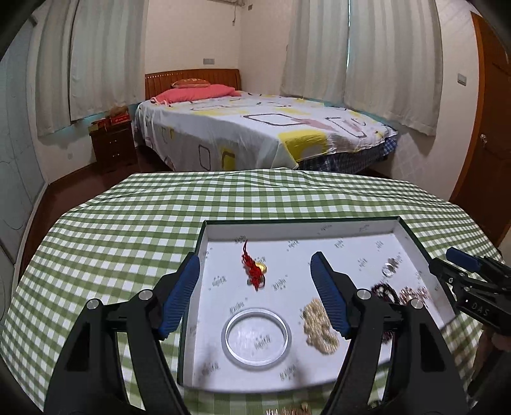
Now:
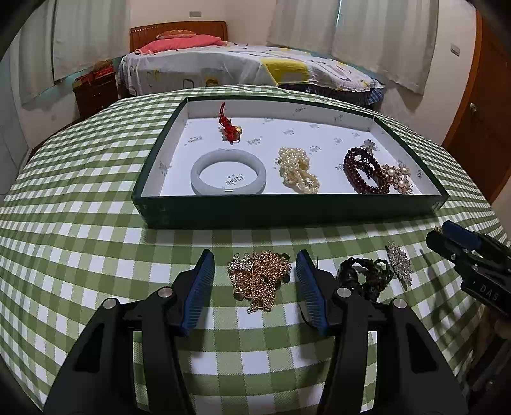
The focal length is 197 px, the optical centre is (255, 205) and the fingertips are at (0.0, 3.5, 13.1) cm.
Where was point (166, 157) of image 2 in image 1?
[194, 315]
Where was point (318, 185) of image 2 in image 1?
[337, 342]
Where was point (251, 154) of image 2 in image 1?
[277, 315]
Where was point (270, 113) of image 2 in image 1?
[294, 235]
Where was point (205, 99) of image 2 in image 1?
[224, 223]
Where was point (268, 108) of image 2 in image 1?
[291, 230]
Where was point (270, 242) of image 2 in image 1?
[292, 399]
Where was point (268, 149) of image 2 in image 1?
[293, 297]
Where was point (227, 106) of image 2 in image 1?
[248, 234]
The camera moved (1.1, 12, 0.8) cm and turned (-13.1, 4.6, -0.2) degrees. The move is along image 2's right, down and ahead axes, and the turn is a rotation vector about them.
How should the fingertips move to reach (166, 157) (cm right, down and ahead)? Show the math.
Match in image 1: (194, 315)
Lens distortion: too large to triangulate
Depth by eye ≈ 17.8 cm
Right of the camera ≈ -8.9 cm
Down from the camera ≈ -4.8 cm
From the fingertips = (right, down, depth) − fingertips = (-8.9, -4.8, 17.8) − (0.0, 3.5, 13.1) = (-8.9, -8.3, 4.7) cm
Between the fingers? no
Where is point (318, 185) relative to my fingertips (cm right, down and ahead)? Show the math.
Match in image 1: (337, 342)
Lens distortion: too large to triangulate
Depth by eye ≈ 17.6 cm
Right of the camera ≈ 5.8 cm
Down from the camera ≈ -1.8 cm
From the fingertips = (right, down, depth) − fingertips = (5.8, -1.8, 17.6) − (0.0, 3.5, 13.1) = (5.8, -5.3, 4.5) cm
Between the fingers? no
